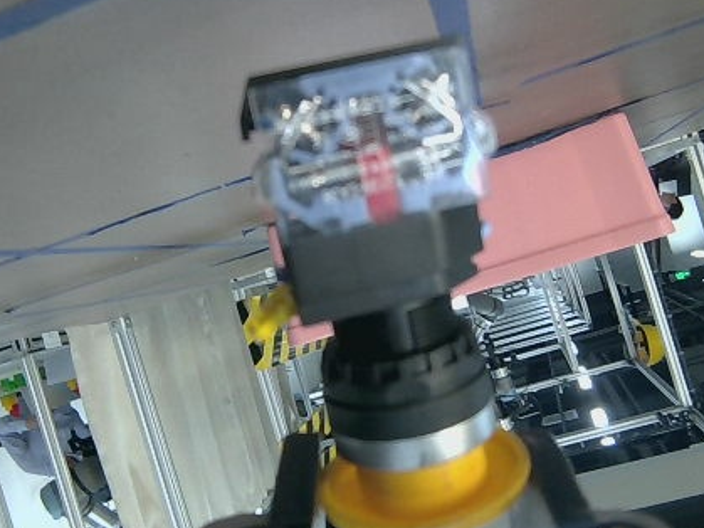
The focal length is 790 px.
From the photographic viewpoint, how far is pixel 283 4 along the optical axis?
17.2 cm

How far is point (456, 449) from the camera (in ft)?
0.41

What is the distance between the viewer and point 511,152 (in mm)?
612

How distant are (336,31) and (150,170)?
130 millimetres

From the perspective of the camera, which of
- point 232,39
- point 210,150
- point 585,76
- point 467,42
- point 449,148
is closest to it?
point 449,148

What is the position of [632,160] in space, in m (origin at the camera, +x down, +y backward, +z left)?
(-0.079, -0.597, -0.214)

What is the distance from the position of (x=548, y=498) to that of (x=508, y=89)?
0.892 feet

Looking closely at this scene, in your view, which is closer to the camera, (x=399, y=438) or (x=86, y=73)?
(x=399, y=438)

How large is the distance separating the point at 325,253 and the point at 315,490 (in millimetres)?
38

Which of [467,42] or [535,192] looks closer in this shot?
[467,42]

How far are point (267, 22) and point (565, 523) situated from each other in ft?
0.41

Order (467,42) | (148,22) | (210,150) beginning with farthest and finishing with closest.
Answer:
(210,150)
(467,42)
(148,22)

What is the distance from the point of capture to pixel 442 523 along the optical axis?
0.12 meters

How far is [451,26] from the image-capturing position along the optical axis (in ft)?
0.75

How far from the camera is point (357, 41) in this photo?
21.6 centimetres

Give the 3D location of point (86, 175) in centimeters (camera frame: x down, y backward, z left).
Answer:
(-3.2, -28.3, 9.5)

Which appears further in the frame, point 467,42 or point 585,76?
point 585,76

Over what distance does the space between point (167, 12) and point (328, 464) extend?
0.308 feet

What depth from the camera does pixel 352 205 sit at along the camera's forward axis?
11.7 cm

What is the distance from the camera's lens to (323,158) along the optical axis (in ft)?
0.38

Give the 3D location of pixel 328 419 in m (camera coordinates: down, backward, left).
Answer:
(0.027, -0.134, 0.004)

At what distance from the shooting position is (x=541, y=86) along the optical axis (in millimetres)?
386

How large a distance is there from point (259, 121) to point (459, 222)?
0.03 m
